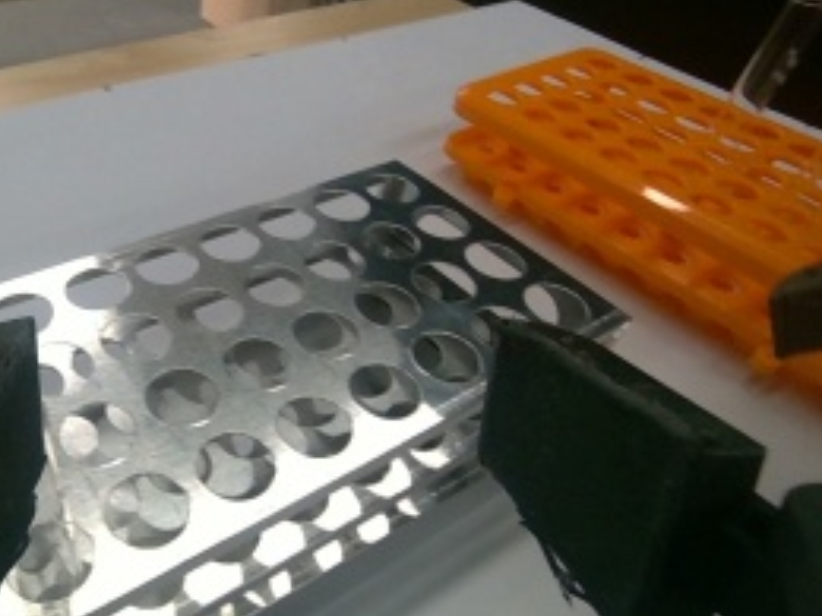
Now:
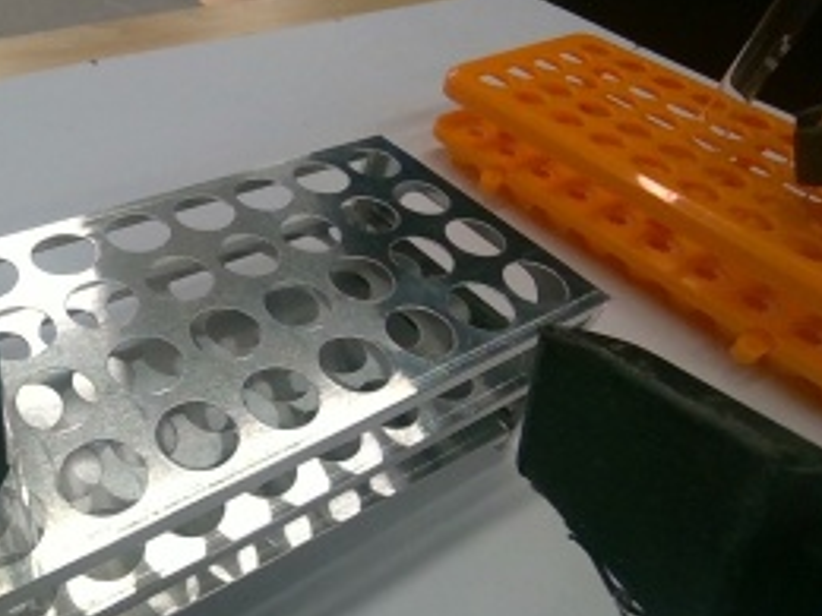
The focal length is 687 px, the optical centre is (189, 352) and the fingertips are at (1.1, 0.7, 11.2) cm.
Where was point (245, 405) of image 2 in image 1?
[279, 435]
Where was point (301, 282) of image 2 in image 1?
[328, 311]
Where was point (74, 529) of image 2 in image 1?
[119, 561]
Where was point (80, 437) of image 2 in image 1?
[123, 471]
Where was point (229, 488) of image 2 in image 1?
[268, 517]
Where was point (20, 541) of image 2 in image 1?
[62, 572]
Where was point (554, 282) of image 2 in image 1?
[575, 303]
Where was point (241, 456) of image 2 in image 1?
[278, 485]
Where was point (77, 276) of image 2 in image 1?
[109, 310]
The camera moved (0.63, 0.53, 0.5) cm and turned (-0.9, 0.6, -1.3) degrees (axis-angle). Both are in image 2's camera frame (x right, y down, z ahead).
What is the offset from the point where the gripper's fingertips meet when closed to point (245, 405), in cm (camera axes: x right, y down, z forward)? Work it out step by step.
Match in image 1: (279, 435)
Lens distortion: small
Without the rotation = (279, 435) rotated by (0.9, -0.6, 1.3) degrees = (270, 426)
Shift in x = 270 - 245 = 25 px
Pixels from centre = 270 - 189 = 81 px
Depth = (focal length * move right - pixels from centre * move ahead) / shift = (687 * 0.63 - 81 * 0.5) / 25 = (432.81 - 40.5) / 25 = 392.31 / 25 = 15.7 cm
Right of the camera = (x - centre x) * depth / focal length = (245 - 189) * 15.7 / 687 = 1.3 cm
Down from the camera = (y - centre y) * depth / focal length = (405 - 352) * 15.7 / 687 = 1.2 cm
Offset = (right, down, depth) - fingertips = (1.3, 1.2, 15.7) - (1.1, 0.7, 11.2) = (0.2, 0.5, 4.5) cm
Between the fingers? no
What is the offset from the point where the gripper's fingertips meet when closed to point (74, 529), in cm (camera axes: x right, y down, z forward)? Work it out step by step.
Match in image 1: (119, 561)
Lens distortion: small
Without the rotation = (119, 561) rotated by (0.9, -0.6, 1.3) degrees = (107, 548)
Shift in x = 107 - 74 = 33 px
Pixels from centre = 107 - 189 = -82 px
Depth = (focal length * move right - pixels from centre * move ahead) / shift = (687 * 0.63 - (-82) * 0.5) / 33 = (432.81 - (-41)) / 33 = 473.81 / 33 = 14.4 cm
Right of the camera = (x - centre x) * depth / focal length = (74 - 189) * 14.4 / 687 = -2.4 cm
Down from the camera = (y - centre y) * depth / focal length = (529 - 352) * 14.4 / 687 = 3.7 cm
Offset = (right, down, depth) - fingertips = (-2.4, 3.7, 14.4) - (1.1, 0.7, 11.2) = (-3.5, 3.0, 3.2) cm
Between the fingers? no
